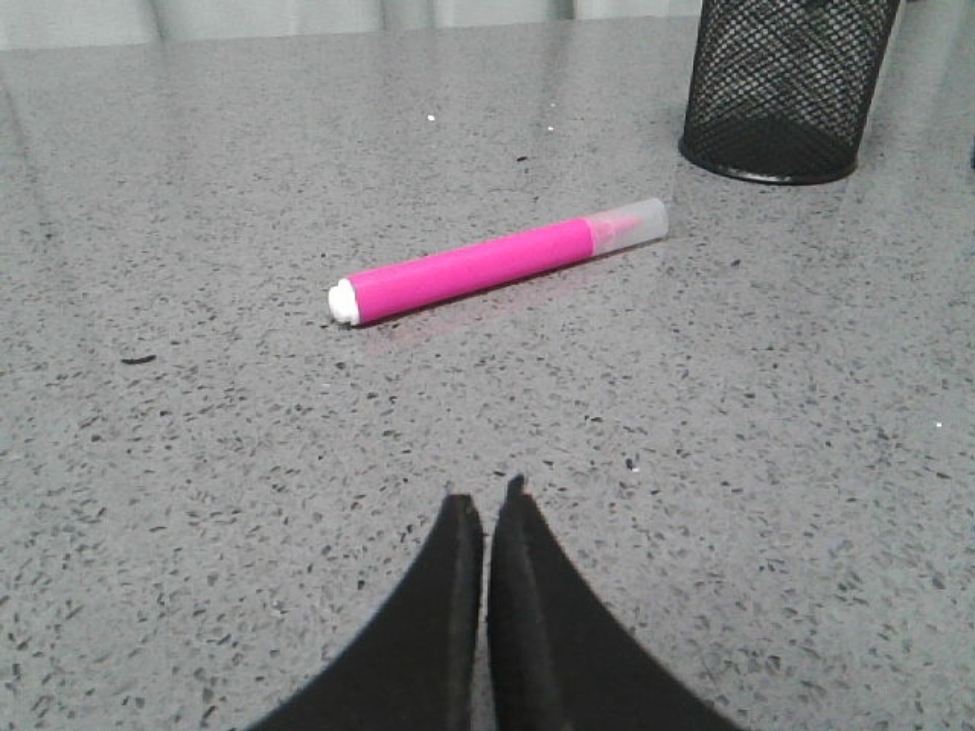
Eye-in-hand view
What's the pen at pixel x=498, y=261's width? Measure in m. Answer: It measures about 0.016 m.
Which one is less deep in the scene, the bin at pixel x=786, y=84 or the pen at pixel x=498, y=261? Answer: That's the pen.
